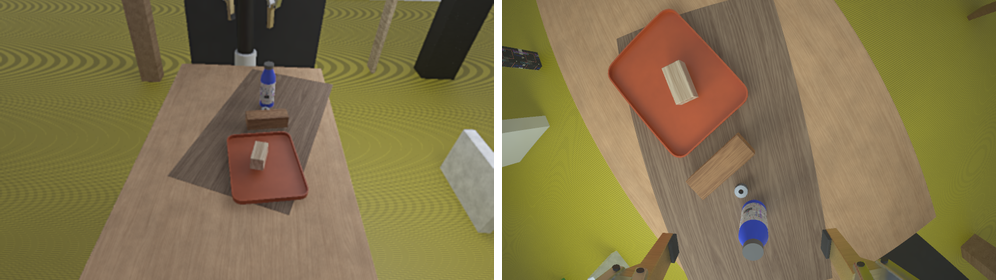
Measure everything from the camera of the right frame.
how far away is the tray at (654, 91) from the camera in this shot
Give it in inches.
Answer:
17.6in
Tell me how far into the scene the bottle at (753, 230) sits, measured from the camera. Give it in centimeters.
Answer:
36.0cm
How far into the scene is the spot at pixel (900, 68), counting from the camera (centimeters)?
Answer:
126.2cm
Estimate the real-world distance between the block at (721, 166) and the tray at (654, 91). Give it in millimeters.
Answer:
190mm
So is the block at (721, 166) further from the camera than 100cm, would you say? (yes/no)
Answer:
no
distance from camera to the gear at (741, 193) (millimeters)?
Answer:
461mm
